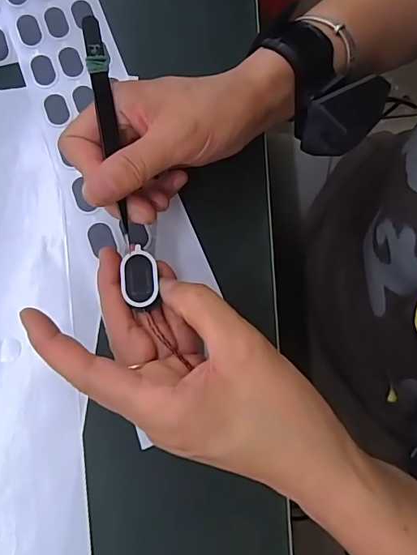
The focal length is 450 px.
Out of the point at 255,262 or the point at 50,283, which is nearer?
the point at 50,283

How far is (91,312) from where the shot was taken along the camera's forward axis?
275 millimetres

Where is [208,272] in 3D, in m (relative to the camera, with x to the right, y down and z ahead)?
(-0.003, -0.007, 0.293)

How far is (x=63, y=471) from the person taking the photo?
261mm

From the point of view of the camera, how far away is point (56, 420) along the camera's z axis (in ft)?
0.870

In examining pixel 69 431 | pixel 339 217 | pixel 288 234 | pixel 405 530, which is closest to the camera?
pixel 405 530

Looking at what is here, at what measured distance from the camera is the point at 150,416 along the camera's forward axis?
0.696 ft

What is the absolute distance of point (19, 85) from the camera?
11.52 inches

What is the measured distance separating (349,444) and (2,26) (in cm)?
33.7

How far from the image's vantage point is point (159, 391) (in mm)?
215

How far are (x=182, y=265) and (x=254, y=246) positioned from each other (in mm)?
50

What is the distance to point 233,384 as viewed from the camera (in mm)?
221

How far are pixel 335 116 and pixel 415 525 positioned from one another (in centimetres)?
19.9

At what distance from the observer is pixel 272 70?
0.259 m

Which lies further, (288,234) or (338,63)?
(288,234)

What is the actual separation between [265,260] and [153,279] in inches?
3.44

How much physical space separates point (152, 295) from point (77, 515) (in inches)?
4.68

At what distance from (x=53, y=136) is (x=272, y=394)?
21.1 centimetres

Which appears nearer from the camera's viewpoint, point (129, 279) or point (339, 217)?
point (129, 279)

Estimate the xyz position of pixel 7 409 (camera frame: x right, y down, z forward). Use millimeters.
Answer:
(-116, 71, 261)

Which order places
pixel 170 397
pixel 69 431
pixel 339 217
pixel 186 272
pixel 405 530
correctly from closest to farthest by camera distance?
pixel 170 397, pixel 405 530, pixel 69 431, pixel 186 272, pixel 339 217

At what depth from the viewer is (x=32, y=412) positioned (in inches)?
10.37

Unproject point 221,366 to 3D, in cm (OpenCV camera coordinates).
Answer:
(0.3, 3.7, 22.4)
